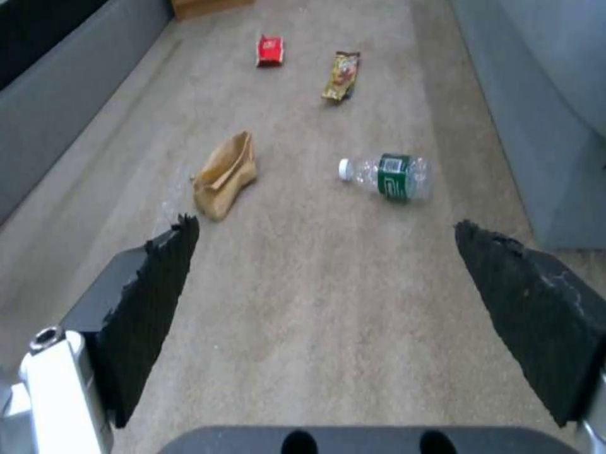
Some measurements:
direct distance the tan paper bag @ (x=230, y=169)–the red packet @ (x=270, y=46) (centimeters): 52.3
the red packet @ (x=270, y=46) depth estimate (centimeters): 104.5
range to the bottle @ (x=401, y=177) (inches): 21.5
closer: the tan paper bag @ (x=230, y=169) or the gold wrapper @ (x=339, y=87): tan paper bag
